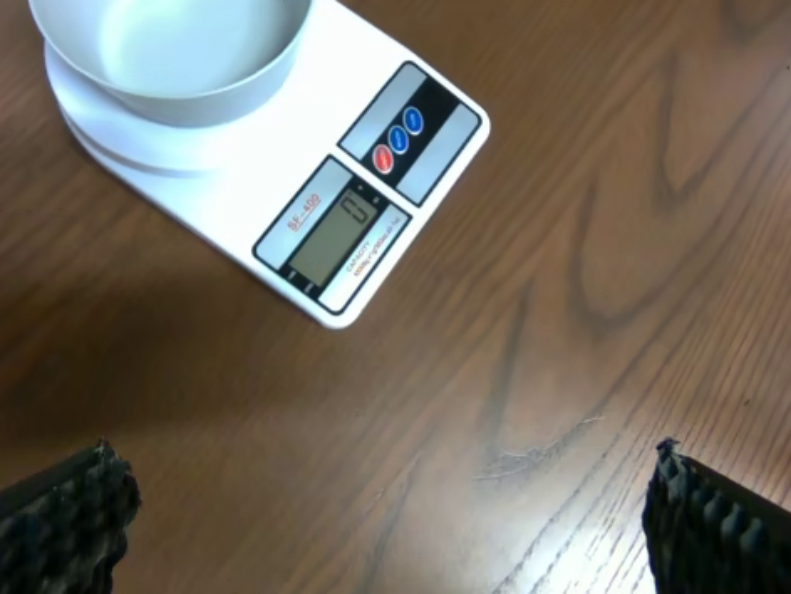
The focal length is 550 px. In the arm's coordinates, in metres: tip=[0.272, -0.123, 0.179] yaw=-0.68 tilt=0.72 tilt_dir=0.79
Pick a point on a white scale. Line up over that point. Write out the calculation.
White scale: at (310, 183)
Where the gripper would land: (357, 453)
Offset right in the picture ≈ -0.029 m
Offset up in the picture ≈ 0.133 m
Picture right, in the arm's axes = (cos(yaw), sin(yaw)) = (cos(-0.68), sin(-0.68)) = (0.778, -0.629)
Picture up, in the arm's axes = (-sin(yaw), cos(yaw)) = (0.629, 0.778)
Move = offset right * picture right + offset up * picture up = -0.029 * (0.778, -0.629) + 0.133 * (0.629, 0.778) = (0.061, 0.122) m
Target = tip + move = (0.272, -0.123) + (0.061, 0.122) = (0.333, -0.001) m
Length of the move = sqrt(0.061^2 + 0.122^2) = 0.136 m
Lined up before moving (within 0.02 m)? 0.136 >= 0.02, so no
